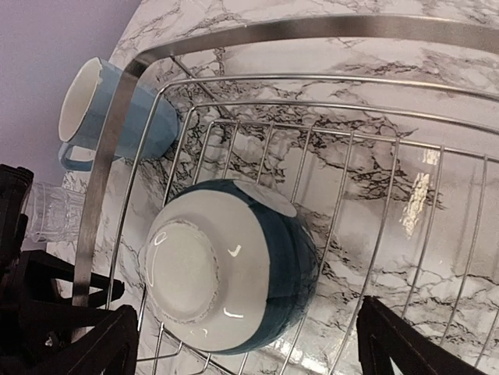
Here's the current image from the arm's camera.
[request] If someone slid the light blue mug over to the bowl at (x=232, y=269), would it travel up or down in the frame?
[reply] down
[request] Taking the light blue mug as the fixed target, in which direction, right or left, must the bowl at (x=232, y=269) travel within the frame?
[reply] left
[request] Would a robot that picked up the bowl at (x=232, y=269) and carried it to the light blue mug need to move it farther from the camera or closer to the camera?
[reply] farther
